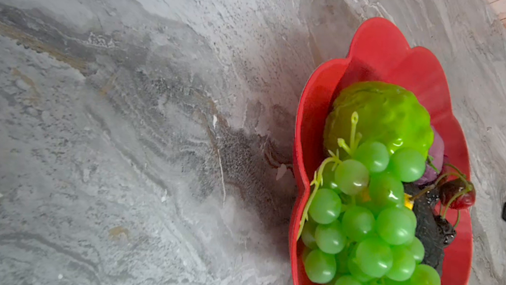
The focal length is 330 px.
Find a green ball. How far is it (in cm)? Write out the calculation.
Location: (371, 153)
Edge pixels: (361, 144), (386, 167)
Apparent size = sqrt((386 - 361)**2 + (167 - 144)**2) = 34 px
Physical size ~ 1.9 cm
Depth = focal length * physical size / apparent size = 330 * 1.9 / 34 = 18.4 cm
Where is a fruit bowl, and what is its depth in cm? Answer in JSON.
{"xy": [380, 58], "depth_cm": 26.2}
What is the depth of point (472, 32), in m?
0.514
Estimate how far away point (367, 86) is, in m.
0.234
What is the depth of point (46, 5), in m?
0.150
